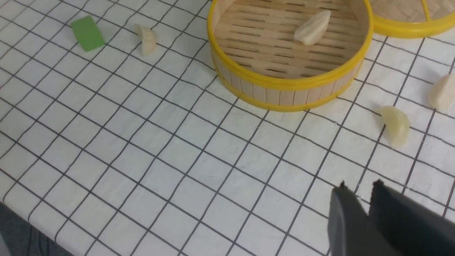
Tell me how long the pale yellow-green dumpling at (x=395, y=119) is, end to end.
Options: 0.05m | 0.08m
0.05m
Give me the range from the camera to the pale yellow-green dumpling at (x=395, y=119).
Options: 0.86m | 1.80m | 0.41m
0.41m
